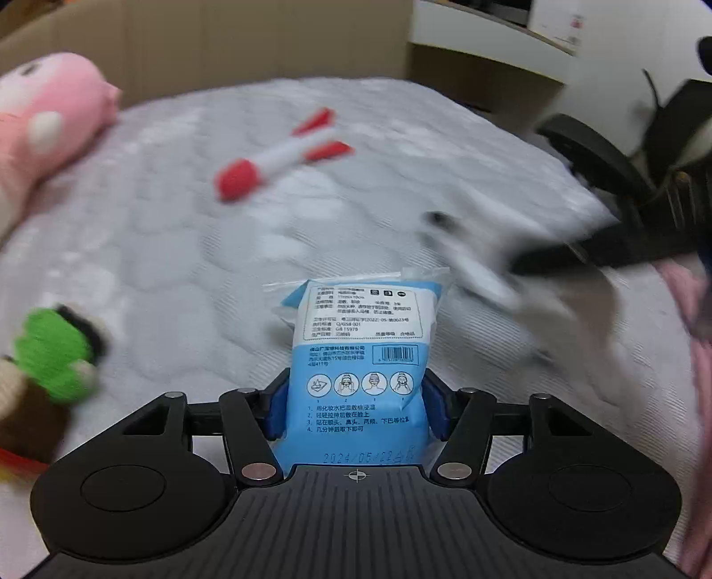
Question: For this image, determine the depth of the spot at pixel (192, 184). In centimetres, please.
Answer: 31.2 cm.

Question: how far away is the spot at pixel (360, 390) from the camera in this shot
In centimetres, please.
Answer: 12.2 cm.

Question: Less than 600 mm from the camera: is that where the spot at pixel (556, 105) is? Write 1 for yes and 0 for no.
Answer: 0

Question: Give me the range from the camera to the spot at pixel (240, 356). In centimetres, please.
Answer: 18.9 cm.

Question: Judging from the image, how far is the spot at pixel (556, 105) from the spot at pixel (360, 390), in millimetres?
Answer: 1671 mm.

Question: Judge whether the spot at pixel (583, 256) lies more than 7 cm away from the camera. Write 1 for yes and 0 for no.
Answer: 1

